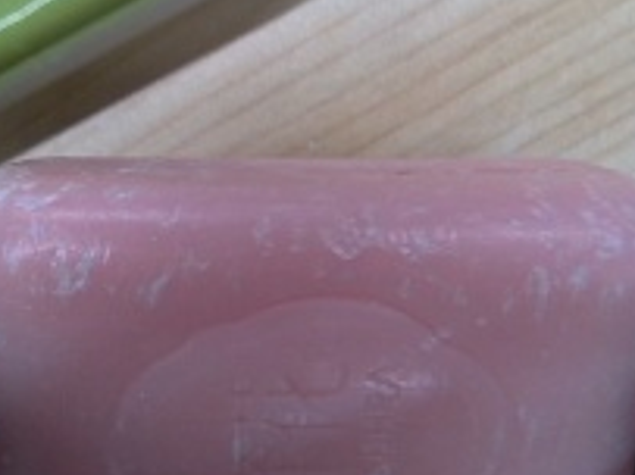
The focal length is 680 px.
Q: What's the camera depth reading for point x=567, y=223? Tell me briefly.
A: 6.5cm.
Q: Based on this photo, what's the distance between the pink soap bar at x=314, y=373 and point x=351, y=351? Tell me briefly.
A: Approximately 0.4cm.
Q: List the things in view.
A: pink soap bar, green object, wooden surface
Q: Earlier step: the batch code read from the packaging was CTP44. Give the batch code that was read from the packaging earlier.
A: CTP44
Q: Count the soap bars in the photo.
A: There is one soap bar.
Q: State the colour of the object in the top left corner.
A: The object in the top left corner is green.
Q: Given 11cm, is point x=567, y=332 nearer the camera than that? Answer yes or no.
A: yes
